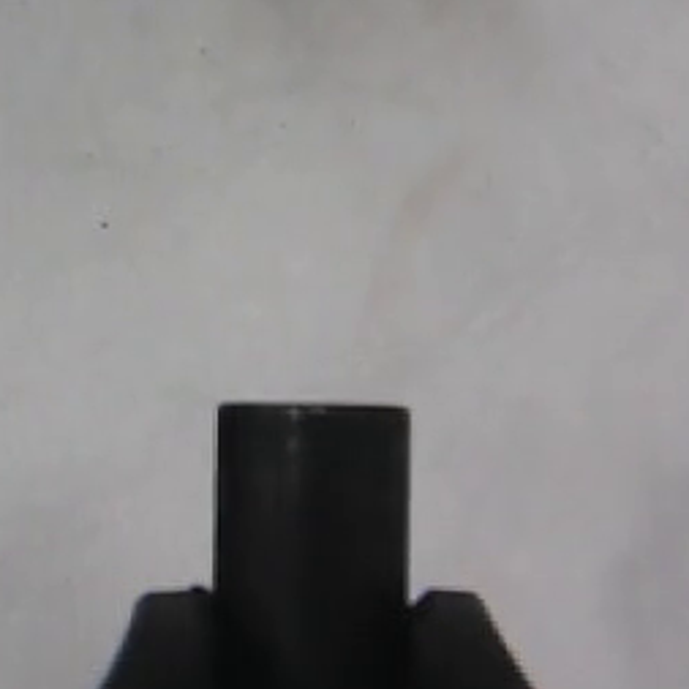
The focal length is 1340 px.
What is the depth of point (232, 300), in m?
0.360
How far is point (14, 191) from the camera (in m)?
0.355
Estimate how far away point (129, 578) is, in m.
0.347
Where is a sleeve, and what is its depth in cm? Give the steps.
Location: (309, 600)
Opposite edges: (213, 608), (409, 608)
Apparent span = 409 - 213 = 196 px
Real span ~ 1.7 cm
Depth = focal length * real span / apparent span = 1340 * 1.7 / 196 = 11.6 cm
